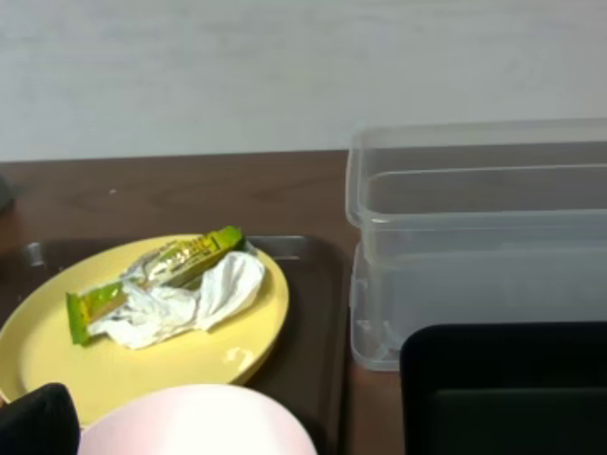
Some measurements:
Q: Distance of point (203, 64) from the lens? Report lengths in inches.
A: 23.3 inches.
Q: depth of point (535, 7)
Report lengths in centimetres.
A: 52.1 centimetres.
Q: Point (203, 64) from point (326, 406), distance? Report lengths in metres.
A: 0.415 metres.
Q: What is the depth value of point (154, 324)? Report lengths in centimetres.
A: 35.5 centimetres.
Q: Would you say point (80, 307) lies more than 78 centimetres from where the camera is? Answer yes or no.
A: No.
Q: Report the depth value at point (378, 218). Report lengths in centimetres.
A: 27.9 centimetres.
